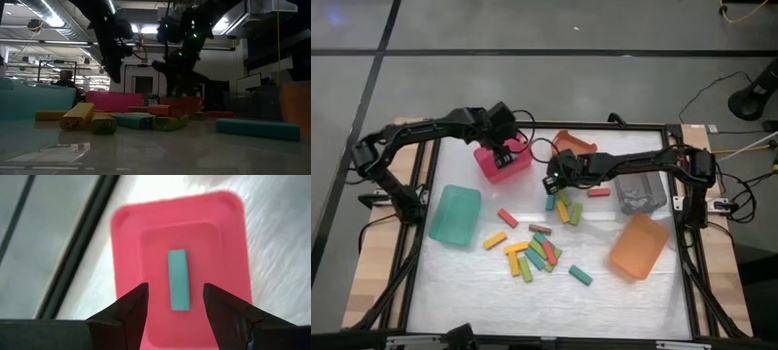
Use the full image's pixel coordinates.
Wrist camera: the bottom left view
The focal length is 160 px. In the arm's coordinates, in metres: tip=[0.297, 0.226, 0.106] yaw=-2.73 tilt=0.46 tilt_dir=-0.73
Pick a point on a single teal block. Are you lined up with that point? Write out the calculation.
Single teal block: at (179, 279)
Where the gripper would land: (179, 284)
Gap right in the picture ≈ 0.000 m
Gap up in the picture ≈ 0.007 m
Picture right, in the arm's axes = (cos(yaw), sin(yaw)) = (cos(-2.73), sin(-2.73)) = (-0.916, -0.400)
Picture up, in the arm's axes = (-sin(yaw), cos(yaw)) = (0.400, -0.916)
Move = gap right × picture right + gap up × picture up = 0.000 × (-0.916, -0.400) + 0.007 × (0.400, -0.916) = (0.003, -0.006) m
Target = tip + move = (0.297, 0.226) + (0.003, -0.006) = (0.300, 0.220) m
Length of the move = √(0.003² + (-0.006)²) = 0.007 m
Lined up (within 0.02 m)? 0.007 < 0.02, so yes
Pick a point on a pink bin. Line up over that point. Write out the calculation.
Pink bin: at (131, 248)
Where the gripper would land: (179, 284)
Gap right in the picture ≈ -0.064 m
Gap up in the picture ≈ 0.048 m
Picture right, in the arm's axes = (cos(yaw), sin(yaw)) = (cos(-2.73), sin(-2.73)) = (-0.916, -0.400)
Picture up, in the arm's axes = (-sin(yaw), cos(yaw)) = (0.400, -0.916)
Move = gap right × picture right + gap up × picture up = -0.064 × (-0.916, -0.400) + 0.048 × (0.400, -0.916) = (0.078, -0.018) m
Target = tip + move = (0.297, 0.226) + (0.078, -0.018) = (0.375, 0.208) m
Length of the move = √(0.078² + (-0.018)²) = 0.080 m
Lined up before moving (within 0.02 m)? 0.080 ≥ 0.02, so no
